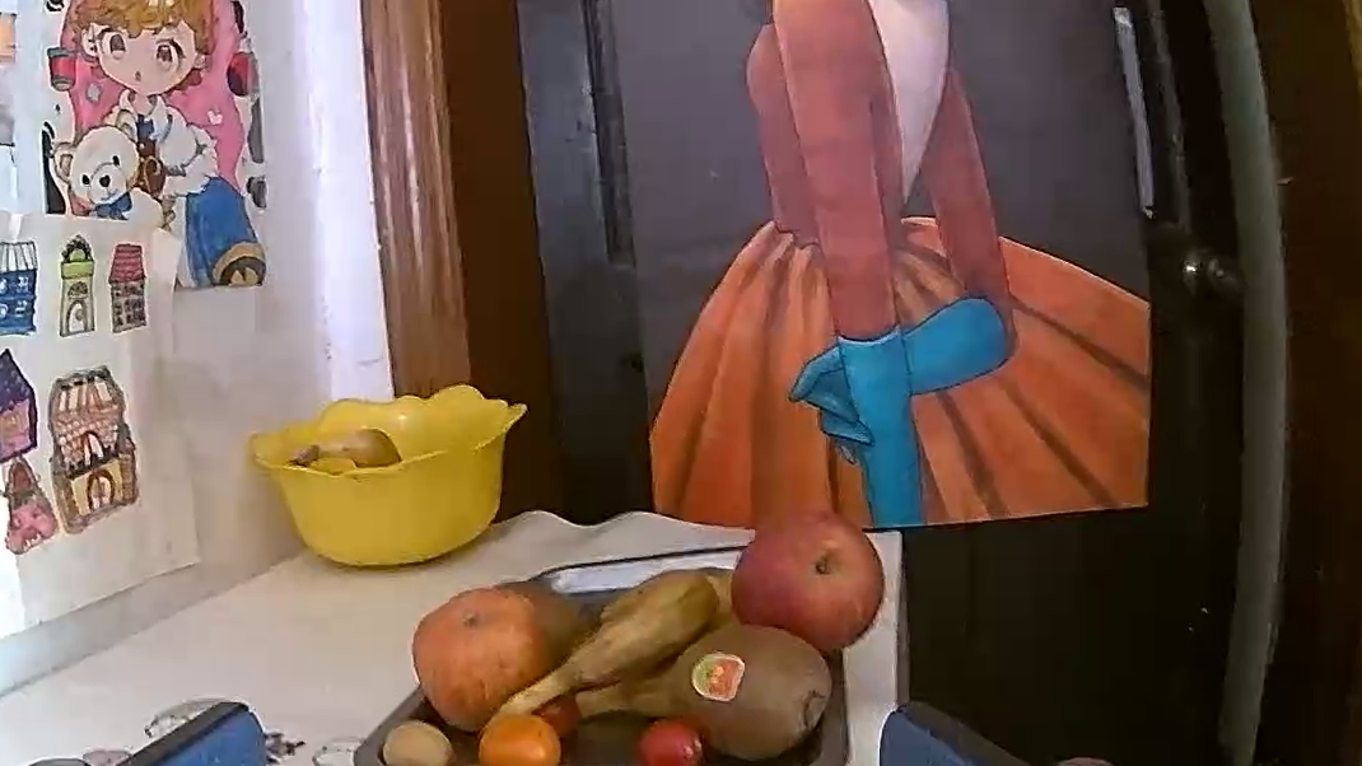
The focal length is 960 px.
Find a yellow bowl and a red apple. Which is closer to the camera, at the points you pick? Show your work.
Yellow bowl: at (391, 482), depth ≈ 68.6 cm
Red apple: at (806, 580), depth ≈ 41.1 cm
Compare the depths: 41.1 < 68.6
Answer: red apple
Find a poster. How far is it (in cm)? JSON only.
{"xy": [878, 115], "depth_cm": 97.0}
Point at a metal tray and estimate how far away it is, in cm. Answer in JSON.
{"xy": [802, 759], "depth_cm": 37.0}
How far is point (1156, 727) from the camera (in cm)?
106.4
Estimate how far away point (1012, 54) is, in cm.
93.4
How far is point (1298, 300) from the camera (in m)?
0.783
